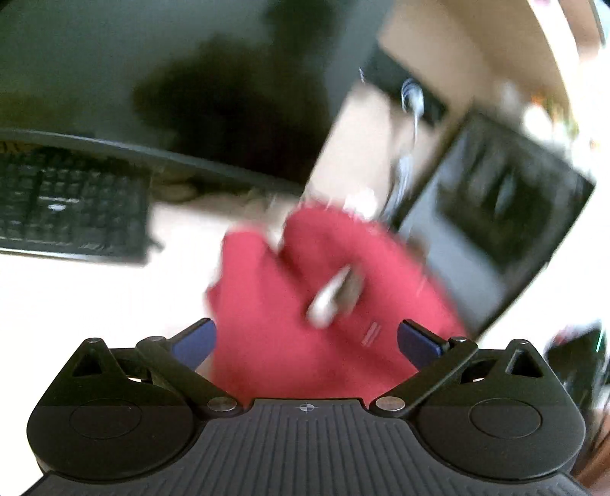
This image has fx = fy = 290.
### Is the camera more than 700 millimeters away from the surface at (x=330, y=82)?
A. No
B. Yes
A. No

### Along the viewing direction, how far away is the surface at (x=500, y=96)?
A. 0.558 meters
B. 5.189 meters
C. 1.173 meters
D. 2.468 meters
A. 0.558 meters

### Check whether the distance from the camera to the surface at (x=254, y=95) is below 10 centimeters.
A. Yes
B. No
B. No

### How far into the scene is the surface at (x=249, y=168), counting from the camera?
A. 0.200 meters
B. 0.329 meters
B. 0.329 meters

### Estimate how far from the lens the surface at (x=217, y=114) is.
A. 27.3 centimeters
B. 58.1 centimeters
A. 27.3 centimeters

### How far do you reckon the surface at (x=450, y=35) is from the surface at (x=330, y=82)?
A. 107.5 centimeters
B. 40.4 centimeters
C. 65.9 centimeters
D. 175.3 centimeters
B. 40.4 centimeters

